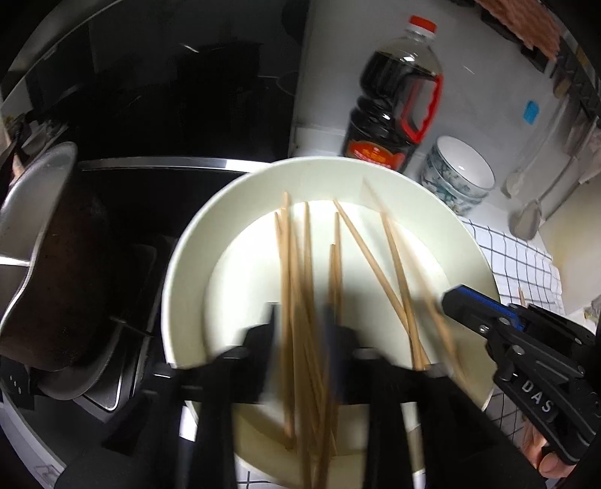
1. depth check: the spot at (170, 285) vs the spot at (166, 75), which is farther
The spot at (166, 75).
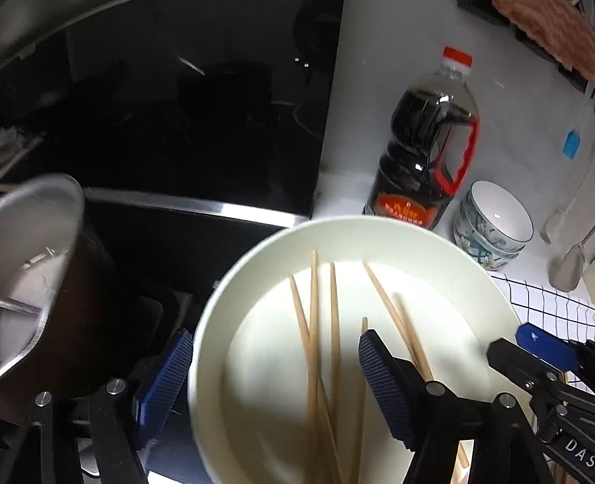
2. depth check: the spot at (52, 355) vs the spot at (224, 355), which is farther
The spot at (224, 355).
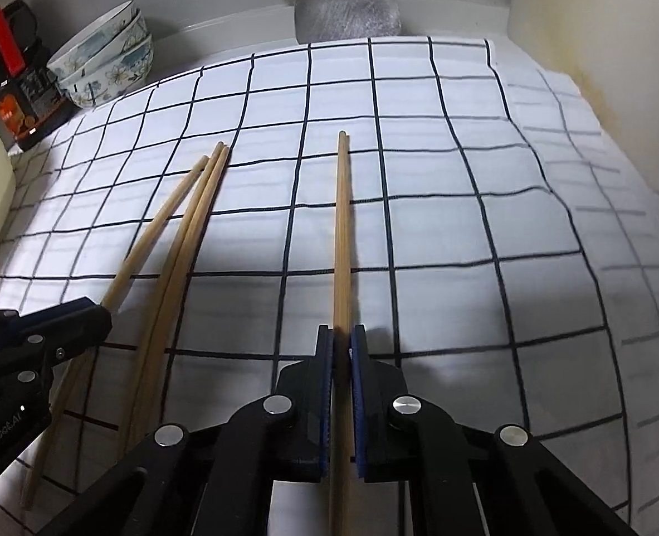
3. depth check: the spot at (166, 13) vs the spot at (442, 249), which is farther
The spot at (166, 13).
